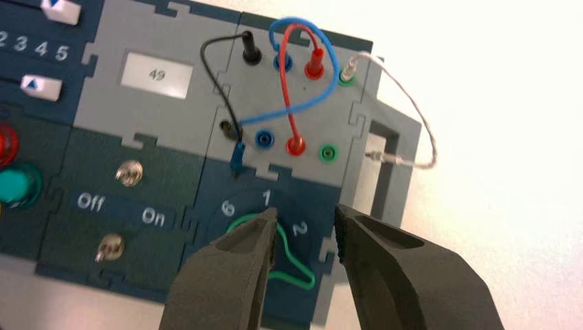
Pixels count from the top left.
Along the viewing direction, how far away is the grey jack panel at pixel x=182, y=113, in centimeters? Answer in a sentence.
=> The distance from the camera to the grey jack panel at pixel x=182, y=113 is 21.1 centimeters.
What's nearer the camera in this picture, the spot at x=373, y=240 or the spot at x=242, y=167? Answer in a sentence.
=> Depth-wise, of the spot at x=373, y=240 and the spot at x=242, y=167, the nearer is the spot at x=373, y=240.
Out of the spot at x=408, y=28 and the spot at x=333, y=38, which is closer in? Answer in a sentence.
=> Looking at the spot at x=408, y=28 and the spot at x=333, y=38, the camera sits closer to the spot at x=333, y=38.
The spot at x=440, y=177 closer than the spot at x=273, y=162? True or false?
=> False
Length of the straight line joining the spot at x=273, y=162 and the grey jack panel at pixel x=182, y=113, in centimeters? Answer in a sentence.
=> The 3D distance between the spot at x=273, y=162 and the grey jack panel at pixel x=182, y=113 comes to 7.5 centimeters.
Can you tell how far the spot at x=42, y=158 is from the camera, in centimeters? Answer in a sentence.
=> From the lens, the spot at x=42, y=158 is about 20.8 centimeters away.
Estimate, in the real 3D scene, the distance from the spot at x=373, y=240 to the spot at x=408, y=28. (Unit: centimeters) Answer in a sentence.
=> From the spot at x=373, y=240 to the spot at x=408, y=28 it is 28.2 centimeters.
